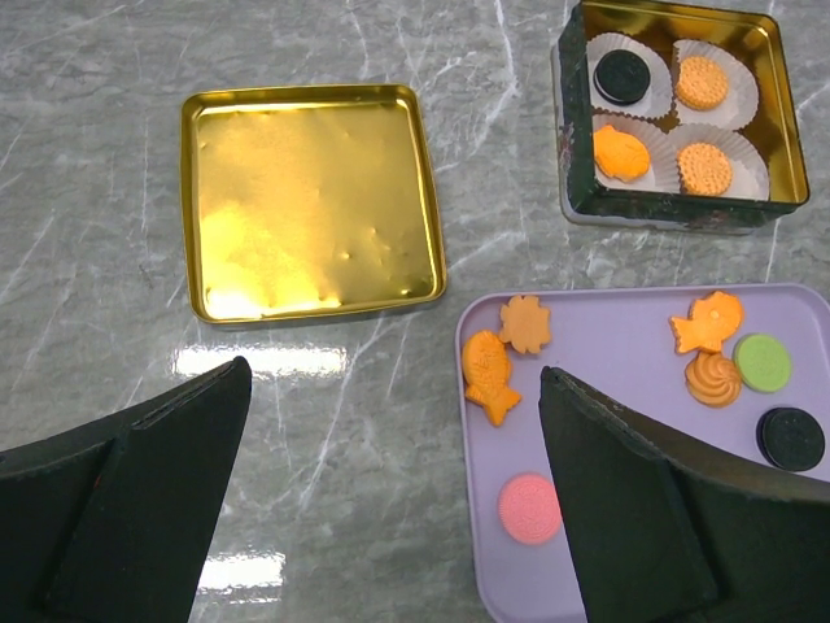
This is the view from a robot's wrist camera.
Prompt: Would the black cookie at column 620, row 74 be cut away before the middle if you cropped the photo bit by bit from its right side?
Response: Yes.

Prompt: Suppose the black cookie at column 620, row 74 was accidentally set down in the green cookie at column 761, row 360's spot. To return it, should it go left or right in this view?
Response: Left.

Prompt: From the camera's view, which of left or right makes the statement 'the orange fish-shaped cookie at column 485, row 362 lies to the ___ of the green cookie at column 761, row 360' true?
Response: Left.

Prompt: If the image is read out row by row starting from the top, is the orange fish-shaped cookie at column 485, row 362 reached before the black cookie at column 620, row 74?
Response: No.

